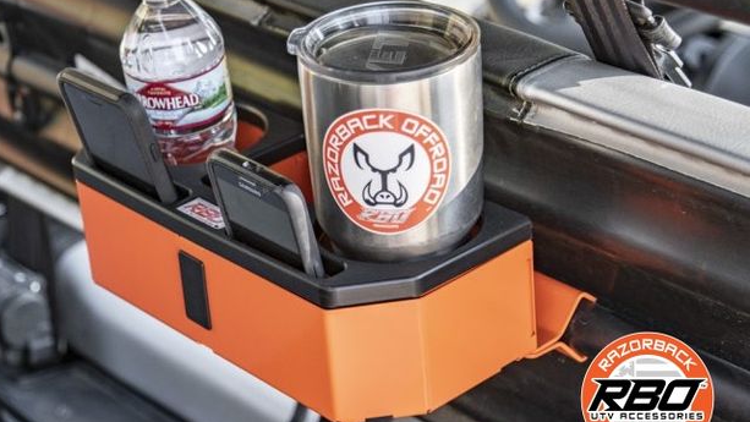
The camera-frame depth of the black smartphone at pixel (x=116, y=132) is 117 cm.
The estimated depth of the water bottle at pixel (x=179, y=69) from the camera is 120 cm.
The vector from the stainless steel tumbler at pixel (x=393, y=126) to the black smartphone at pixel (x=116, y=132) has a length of 20 cm.
